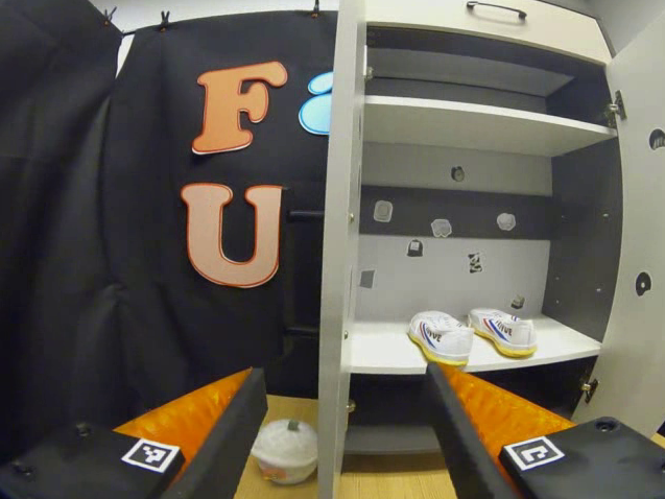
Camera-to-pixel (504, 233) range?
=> It's roughly 75.9 centimetres from the lens.
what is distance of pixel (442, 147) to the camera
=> Approximately 74.8 centimetres.
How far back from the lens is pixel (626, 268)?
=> It's about 43.6 centimetres away.
